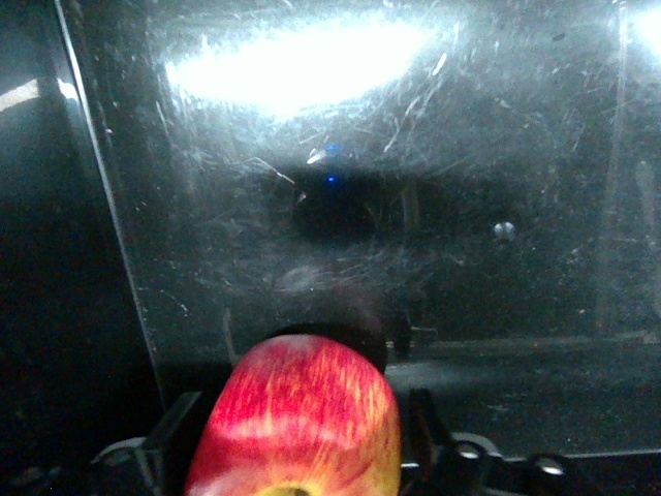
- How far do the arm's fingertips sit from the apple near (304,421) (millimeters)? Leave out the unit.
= 46
